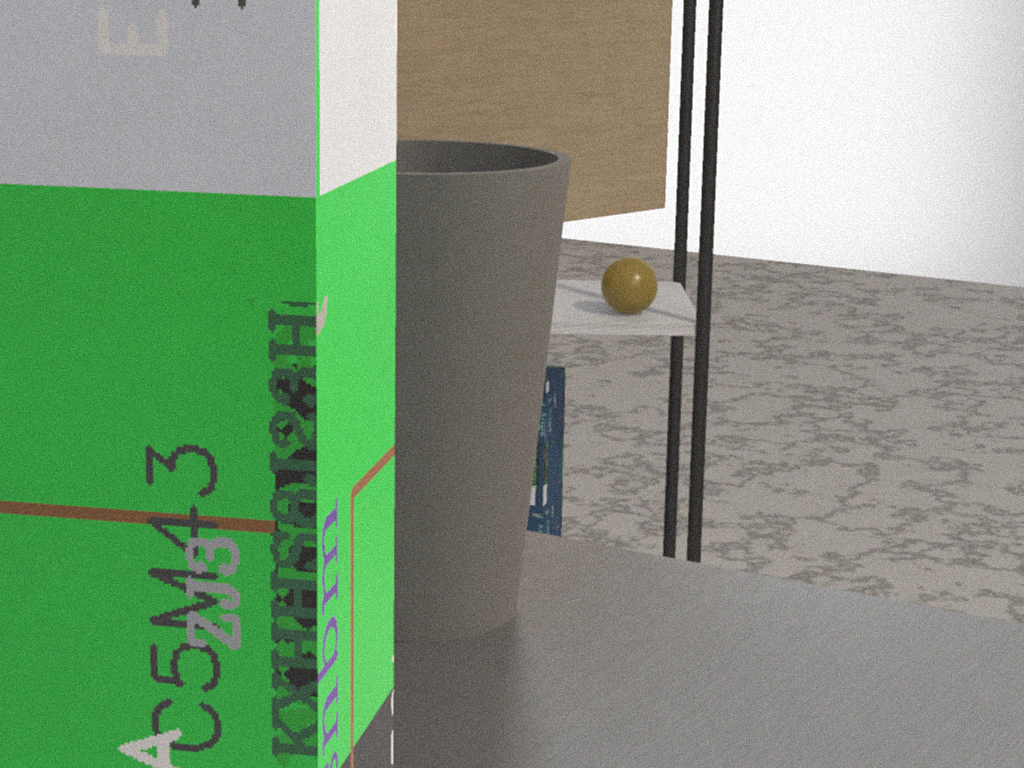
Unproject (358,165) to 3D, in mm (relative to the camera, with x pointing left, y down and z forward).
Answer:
(18, -26, 237)

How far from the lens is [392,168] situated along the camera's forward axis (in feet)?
0.833

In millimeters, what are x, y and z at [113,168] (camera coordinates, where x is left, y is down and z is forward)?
(44, -24, 224)

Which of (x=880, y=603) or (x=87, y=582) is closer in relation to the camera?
(x=87, y=582)

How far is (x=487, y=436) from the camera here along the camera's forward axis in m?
0.468

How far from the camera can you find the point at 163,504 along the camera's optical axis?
0.760 ft

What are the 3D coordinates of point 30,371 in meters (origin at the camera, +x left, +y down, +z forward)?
(0.055, -0.001, 0.231)

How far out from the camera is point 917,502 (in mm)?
3060

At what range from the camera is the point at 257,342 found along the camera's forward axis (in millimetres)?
225

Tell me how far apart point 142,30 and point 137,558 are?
61mm

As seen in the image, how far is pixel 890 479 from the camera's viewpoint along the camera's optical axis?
10.446 feet

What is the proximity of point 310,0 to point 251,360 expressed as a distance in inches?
1.59

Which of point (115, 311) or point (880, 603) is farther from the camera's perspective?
point (880, 603)

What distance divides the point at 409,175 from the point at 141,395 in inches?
8.64

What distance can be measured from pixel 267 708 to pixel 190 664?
0.010 m

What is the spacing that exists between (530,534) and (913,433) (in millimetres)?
2991

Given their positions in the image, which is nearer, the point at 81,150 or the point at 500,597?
the point at 81,150

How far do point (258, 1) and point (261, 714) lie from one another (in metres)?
0.082

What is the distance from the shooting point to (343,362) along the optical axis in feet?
0.774

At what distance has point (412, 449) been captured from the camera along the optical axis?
463 millimetres

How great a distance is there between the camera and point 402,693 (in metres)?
0.447
